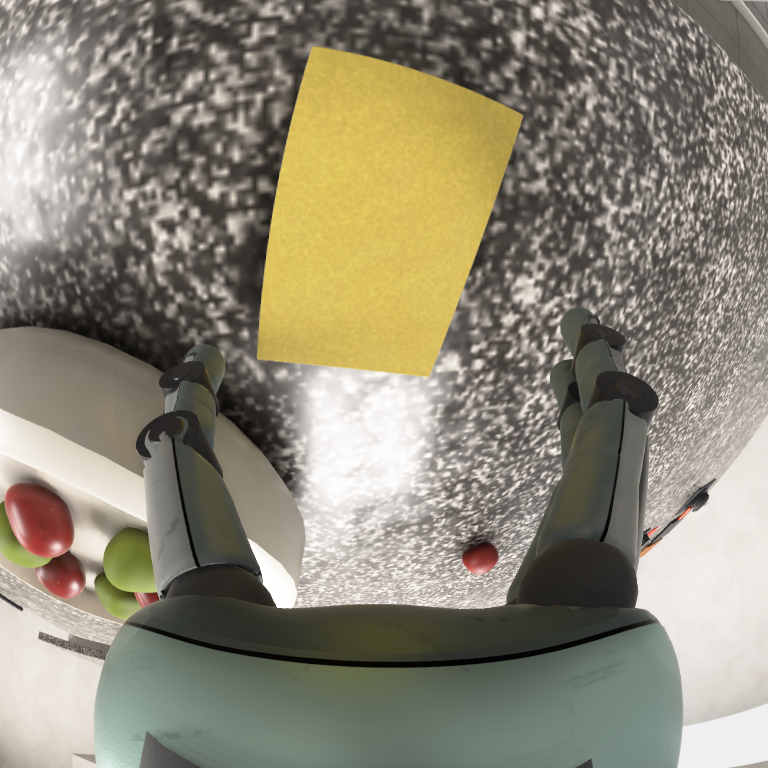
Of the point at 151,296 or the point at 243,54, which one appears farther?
the point at 151,296

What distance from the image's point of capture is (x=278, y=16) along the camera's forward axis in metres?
0.083

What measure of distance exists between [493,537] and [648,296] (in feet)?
1.132

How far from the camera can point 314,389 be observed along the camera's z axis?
21.1 cm

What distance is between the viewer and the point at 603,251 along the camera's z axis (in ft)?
0.608

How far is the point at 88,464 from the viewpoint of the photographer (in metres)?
0.108

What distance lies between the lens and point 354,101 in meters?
0.097

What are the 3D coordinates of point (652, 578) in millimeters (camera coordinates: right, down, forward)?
(2941, 2130, 2527)

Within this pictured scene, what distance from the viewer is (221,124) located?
11.2 cm

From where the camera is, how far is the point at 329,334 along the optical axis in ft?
0.514

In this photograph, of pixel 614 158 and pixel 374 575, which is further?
pixel 374 575

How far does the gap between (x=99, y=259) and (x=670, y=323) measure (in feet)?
1.417

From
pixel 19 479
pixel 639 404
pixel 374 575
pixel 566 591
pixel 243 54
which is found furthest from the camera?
pixel 374 575

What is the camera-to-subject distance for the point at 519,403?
0.840 feet

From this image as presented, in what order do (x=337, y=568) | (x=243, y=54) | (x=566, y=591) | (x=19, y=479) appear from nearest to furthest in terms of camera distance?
(x=566, y=591), (x=243, y=54), (x=19, y=479), (x=337, y=568)

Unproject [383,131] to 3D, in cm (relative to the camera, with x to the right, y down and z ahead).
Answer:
(0.0, -9.6, 10.6)

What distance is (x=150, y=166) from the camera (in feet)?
0.372

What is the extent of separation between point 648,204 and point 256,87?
0.248m

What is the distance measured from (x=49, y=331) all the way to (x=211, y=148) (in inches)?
5.20

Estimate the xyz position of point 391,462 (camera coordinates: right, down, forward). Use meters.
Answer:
(0.006, 0.062, 0.269)

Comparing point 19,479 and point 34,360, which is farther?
point 19,479

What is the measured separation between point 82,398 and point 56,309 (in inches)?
3.18

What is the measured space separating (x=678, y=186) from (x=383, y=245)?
237 millimetres
